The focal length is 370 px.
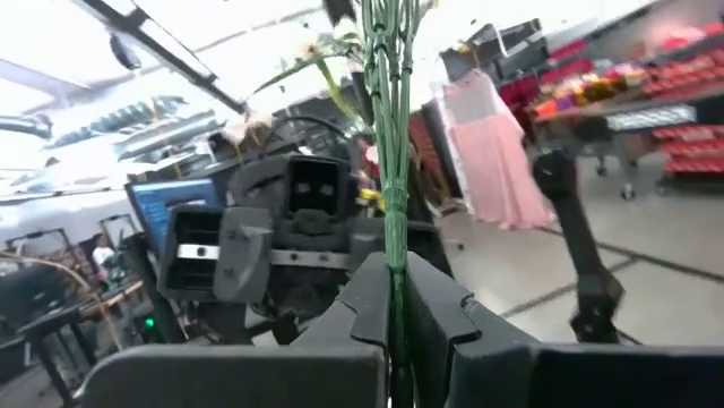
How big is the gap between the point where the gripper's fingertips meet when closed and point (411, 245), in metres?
0.152

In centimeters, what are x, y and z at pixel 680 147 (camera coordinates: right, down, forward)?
(287.1, -54.5, 329.7)

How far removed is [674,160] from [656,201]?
49.4cm

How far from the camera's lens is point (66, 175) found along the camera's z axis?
4697mm

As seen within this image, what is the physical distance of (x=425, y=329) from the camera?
0.077 meters

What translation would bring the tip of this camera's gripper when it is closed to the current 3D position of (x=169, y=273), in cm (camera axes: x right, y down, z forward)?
(-13.7, 2.3, 12.6)

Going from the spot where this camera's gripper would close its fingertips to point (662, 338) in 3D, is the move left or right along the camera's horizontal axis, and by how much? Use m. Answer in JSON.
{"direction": "right", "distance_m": 1.406}

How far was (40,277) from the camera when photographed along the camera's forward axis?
369.9 centimetres

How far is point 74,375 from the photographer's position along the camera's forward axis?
3779 mm

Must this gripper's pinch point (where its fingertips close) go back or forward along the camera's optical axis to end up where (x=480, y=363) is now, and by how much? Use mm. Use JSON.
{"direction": "back", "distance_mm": 59}

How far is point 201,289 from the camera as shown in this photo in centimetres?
23.5

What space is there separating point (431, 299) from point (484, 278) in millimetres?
3311

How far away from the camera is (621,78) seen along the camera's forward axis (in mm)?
3375

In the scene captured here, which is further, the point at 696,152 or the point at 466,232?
the point at 466,232

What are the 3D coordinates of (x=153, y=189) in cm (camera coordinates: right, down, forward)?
(-69.9, -5.9, 120.3)

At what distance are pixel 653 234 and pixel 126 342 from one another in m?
5.283

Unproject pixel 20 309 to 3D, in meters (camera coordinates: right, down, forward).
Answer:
(-3.342, 0.990, 3.526)

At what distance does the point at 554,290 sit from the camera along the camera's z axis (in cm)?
256.3

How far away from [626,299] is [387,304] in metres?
2.589

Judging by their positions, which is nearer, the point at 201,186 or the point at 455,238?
the point at 201,186

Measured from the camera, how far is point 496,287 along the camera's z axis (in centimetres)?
294.1

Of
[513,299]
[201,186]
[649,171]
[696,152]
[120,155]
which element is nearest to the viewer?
[201,186]

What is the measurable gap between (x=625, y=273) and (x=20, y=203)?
20.384 feet

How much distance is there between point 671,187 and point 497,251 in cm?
170.5

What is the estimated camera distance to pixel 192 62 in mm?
2572

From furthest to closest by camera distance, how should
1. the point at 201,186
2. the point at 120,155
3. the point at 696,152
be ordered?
the point at 120,155 > the point at 696,152 > the point at 201,186

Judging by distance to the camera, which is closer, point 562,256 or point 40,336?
point 562,256
